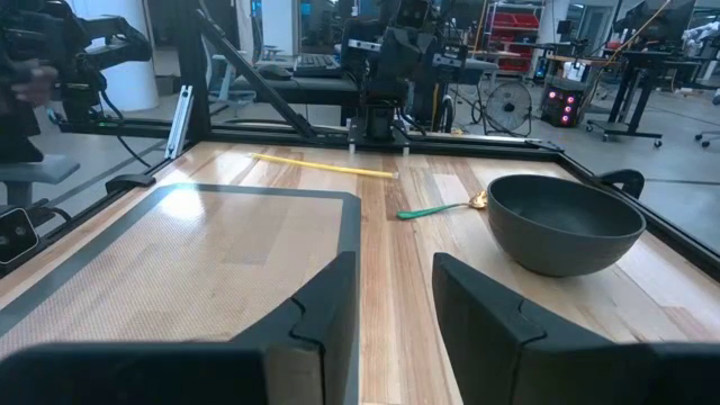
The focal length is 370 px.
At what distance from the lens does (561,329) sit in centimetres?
6.2

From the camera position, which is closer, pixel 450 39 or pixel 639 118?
pixel 450 39

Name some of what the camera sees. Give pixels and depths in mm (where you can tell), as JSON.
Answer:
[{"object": "spoon", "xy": [438, 210], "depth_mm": 509}, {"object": "bowl", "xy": [563, 221]}]

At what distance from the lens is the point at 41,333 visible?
278 millimetres

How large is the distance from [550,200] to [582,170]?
28.7 cm

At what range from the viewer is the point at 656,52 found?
388.2 cm

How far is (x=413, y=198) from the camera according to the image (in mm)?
544

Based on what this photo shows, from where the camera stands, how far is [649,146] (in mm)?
4370

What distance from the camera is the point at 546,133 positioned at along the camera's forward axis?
4594mm

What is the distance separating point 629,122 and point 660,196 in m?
2.004

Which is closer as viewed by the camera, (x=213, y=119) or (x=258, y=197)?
(x=258, y=197)

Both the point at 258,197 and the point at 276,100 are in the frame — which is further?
the point at 276,100

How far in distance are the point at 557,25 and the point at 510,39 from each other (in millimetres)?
569

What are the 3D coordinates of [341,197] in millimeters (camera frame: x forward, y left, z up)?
(533, 30, 12)

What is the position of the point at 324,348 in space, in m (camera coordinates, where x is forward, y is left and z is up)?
(0.059, 0.006, -0.023)

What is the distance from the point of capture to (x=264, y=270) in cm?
36.6

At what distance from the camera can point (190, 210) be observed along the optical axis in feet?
1.535

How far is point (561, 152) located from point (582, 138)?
4.469m
